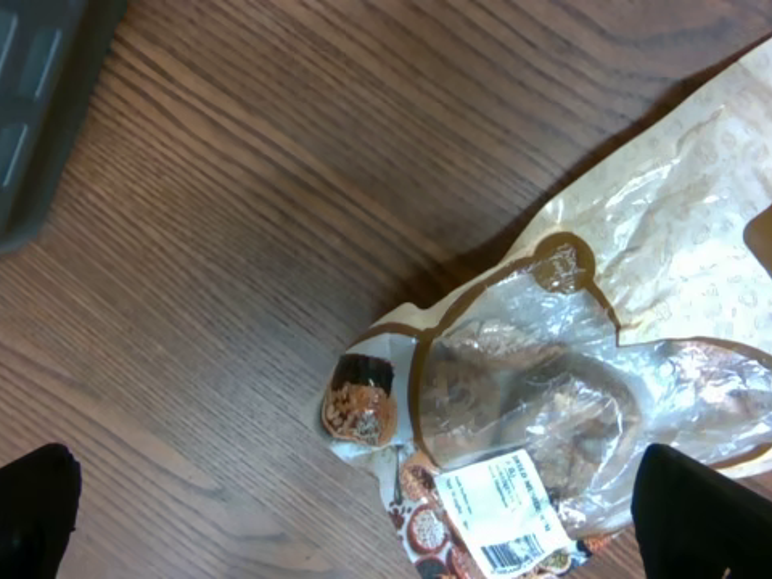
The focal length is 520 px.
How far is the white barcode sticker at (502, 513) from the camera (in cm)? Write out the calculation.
Real span ≈ 3.9 cm
Edge pixels: (461, 534), (546, 493)
Span in the image = sqrt((546 - 461)^2 + (534 - 493)^2) = 94 px
Depth = focal length * real span / span in the image = 520 * 3.9 / 94 = 21.6 cm
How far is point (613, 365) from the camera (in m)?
0.193
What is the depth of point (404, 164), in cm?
21.5
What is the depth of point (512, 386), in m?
0.200
